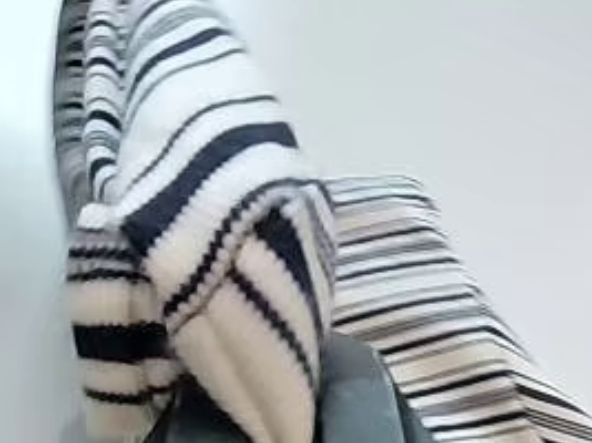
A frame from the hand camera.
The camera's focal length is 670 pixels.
farther from camera: point (282,158) or the shirt at (477,377)?
1: point (282,158) 2: the shirt at (477,377)
Answer:
2: the shirt at (477,377)
What is the depth value of point (222,240)?
1: 3.4 centimetres 2: 6.7 centimetres
Answer:
2: 6.7 centimetres
What's the distance from my viewpoint to point (455,293)?
1: 14.6 centimetres 2: 24.7 centimetres 3: 8.6 centimetres
Answer:
2: 24.7 centimetres
What's the distance to point (353,213) from the camera position?
1: 26.8 centimetres 2: 16.8 centimetres
Answer:
1: 26.8 centimetres
Need to know the nearer one: point (448,337) or point (431,441).
1: point (431,441) 2: point (448,337)
Answer:
1: point (431,441)
